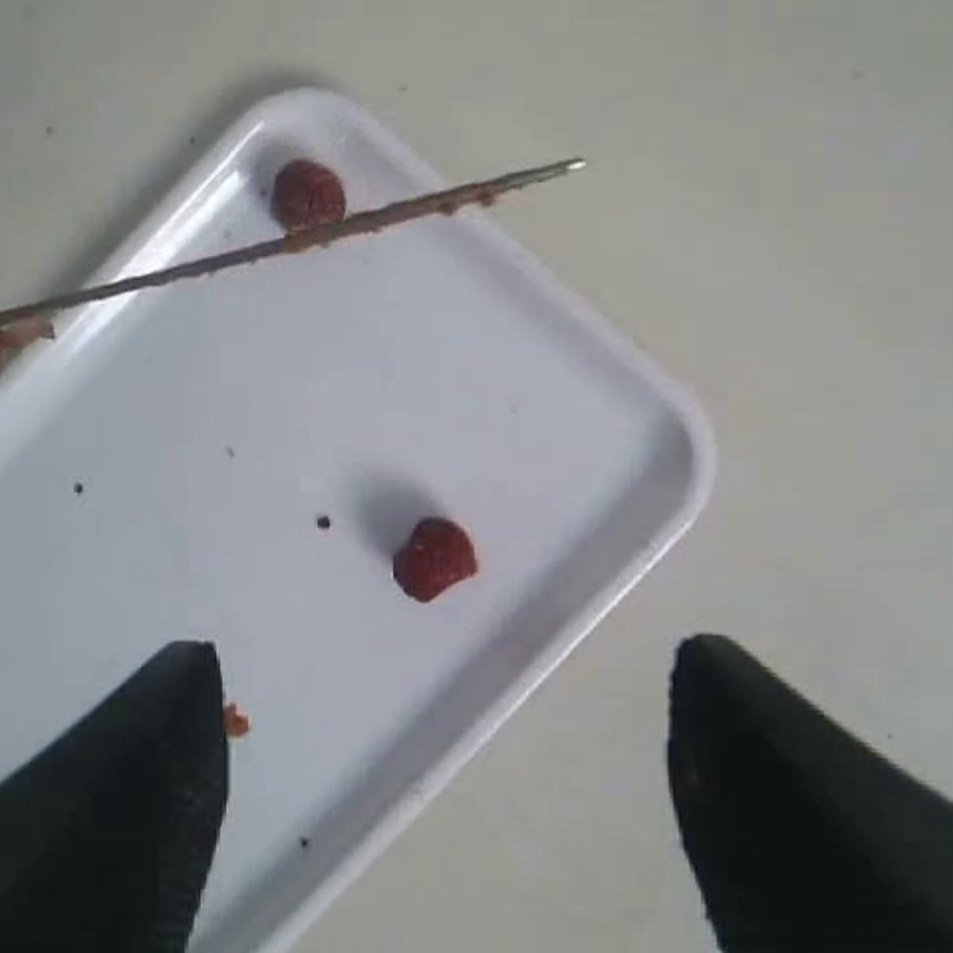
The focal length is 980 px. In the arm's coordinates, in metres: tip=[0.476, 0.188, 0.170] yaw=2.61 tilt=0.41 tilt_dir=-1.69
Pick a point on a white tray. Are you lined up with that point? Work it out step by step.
White tray: pixel (392, 378)
Where the gripper would land: (533, 556)
Error right in the image ≈ -0.048 m
Error up in the image ≈ 0.056 m
Image right, in the arm's axes = (cos(yaw), sin(yaw)) = (cos(2.61), sin(2.61)) = (-0.862, 0.507)
Image up, in the arm's axes = (-sin(yaw), cos(yaw)) = (-0.507, -0.862)
Move = error right × image right + error up × image up = -0.048 × (-0.862, 0.507) + 0.056 × (-0.507, -0.862) = (0.013, -0.073) m
New position = tip + move = (0.476, 0.188) + (0.013, -0.073) = (0.489, 0.115) m
Length of the move = √(0.013² + (-0.073)²) = 0.074 m
Lined up (within 0.02 m)? 0.074 ≥ 0.02, so no
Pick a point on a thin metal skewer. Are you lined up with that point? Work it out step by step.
Thin metal skewer: pixel (439, 203)
Where the gripper would land: (533, 556)
Error right in the image ≈ -0.033 m
Error up in the image ≈ 0.114 m
Image right, in the arm's axes = (cos(yaw), sin(yaw)) = (cos(2.61), sin(2.61)) = (-0.862, 0.507)
Image up, in the arm's axes = (-sin(yaw), cos(yaw)) = (-0.507, -0.862)
Move = error right × image right + error up × image up = -0.033 × (-0.862, 0.507) + 0.114 × (-0.507, -0.862) = (-0.029, -0.115) m
New position = tip + move = (0.476, 0.188) + (-0.029, -0.115) = (0.447, 0.073) m
Length of the move = √((-0.029)² + (-0.115)²) = 0.119 m
Lined up (within 0.02 m)? 0.119 ≥ 0.02, so no
